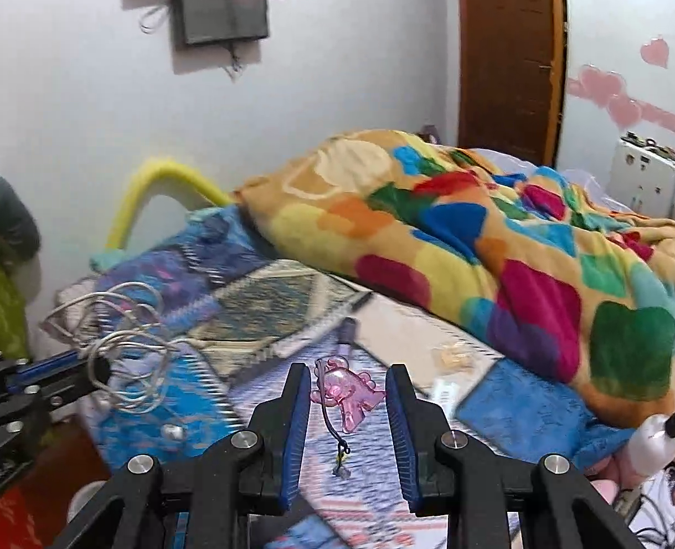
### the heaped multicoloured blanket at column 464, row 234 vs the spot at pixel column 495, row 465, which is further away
the heaped multicoloured blanket at column 464, row 234

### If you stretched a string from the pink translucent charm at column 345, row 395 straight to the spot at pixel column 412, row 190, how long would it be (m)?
about 0.665 m

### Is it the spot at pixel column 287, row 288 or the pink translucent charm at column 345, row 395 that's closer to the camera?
the pink translucent charm at column 345, row 395

